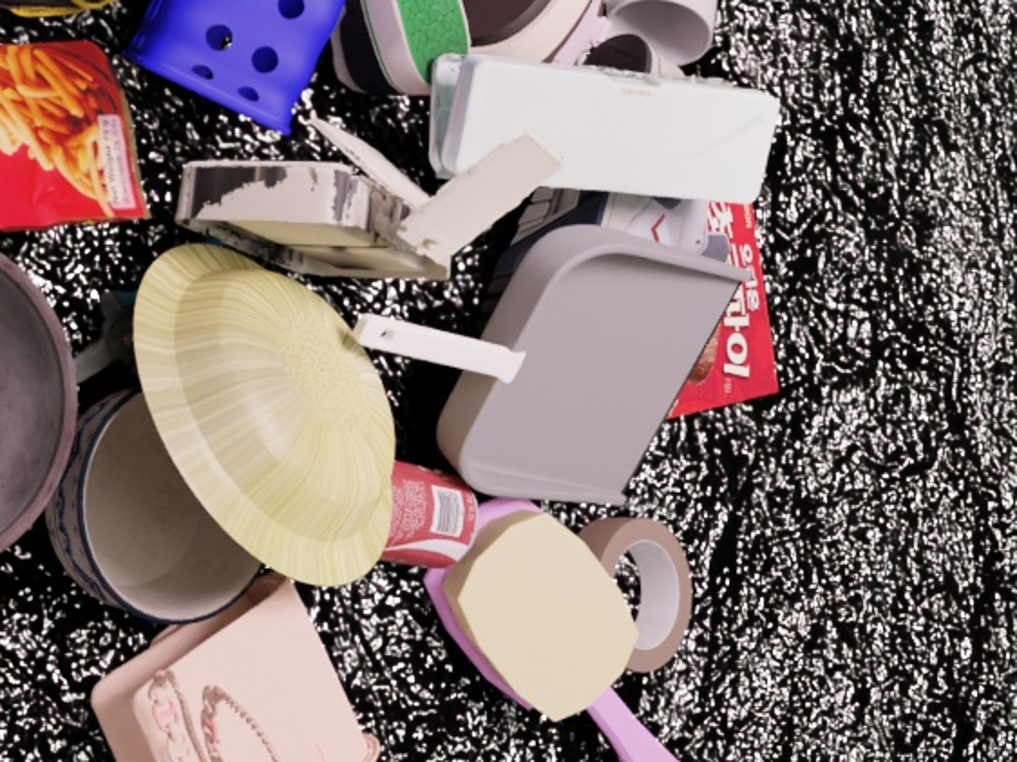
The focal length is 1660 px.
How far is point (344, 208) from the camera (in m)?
0.79
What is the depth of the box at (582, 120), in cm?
91.8
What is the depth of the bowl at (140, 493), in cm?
79.8
